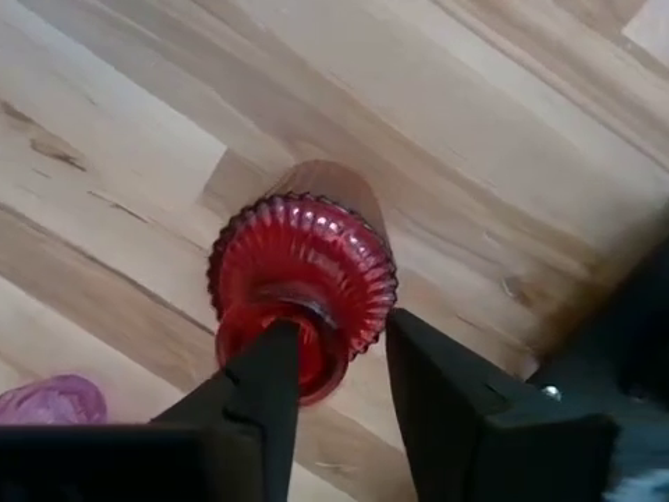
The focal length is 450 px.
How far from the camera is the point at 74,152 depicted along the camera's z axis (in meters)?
0.216

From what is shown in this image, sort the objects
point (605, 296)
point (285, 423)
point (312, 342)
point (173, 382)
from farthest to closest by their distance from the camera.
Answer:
1. point (173, 382)
2. point (605, 296)
3. point (312, 342)
4. point (285, 423)

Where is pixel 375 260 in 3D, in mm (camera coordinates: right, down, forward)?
(11, 2, 121)

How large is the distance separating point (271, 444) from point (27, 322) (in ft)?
0.800

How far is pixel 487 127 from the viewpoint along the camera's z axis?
207 mm

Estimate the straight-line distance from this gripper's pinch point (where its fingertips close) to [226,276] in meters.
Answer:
0.038

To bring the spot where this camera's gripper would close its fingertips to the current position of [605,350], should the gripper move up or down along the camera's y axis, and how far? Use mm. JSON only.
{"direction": "down", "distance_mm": 26}

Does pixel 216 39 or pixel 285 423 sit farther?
pixel 216 39

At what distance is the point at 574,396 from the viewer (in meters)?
0.215

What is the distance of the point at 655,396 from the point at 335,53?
205mm

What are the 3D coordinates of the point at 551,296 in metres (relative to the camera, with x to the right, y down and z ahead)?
(0.105, 0.022, 0.228)

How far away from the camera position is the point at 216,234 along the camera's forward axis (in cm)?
22.5

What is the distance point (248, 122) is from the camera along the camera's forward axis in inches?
8.24

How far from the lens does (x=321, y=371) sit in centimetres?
11.1

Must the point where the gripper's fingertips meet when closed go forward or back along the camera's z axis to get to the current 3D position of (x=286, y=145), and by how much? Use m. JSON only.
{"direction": "forward", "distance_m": 0.102}

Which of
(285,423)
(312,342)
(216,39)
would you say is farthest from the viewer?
(216,39)

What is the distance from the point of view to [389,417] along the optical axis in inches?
9.93

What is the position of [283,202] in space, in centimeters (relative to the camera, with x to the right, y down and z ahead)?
(-1.4, -1.3, 12.1)

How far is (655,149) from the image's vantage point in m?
0.207

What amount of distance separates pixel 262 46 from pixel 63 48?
95 millimetres

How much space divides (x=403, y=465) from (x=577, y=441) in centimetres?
24.2

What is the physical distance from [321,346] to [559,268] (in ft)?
0.526

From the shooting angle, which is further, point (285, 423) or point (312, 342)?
point (312, 342)

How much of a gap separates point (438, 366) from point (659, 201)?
7.61 inches

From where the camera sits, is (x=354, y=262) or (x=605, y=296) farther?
(x=605, y=296)

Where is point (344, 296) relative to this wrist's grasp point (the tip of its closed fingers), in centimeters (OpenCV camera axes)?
(0.0, -0.7, 0.9)

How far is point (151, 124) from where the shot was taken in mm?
211
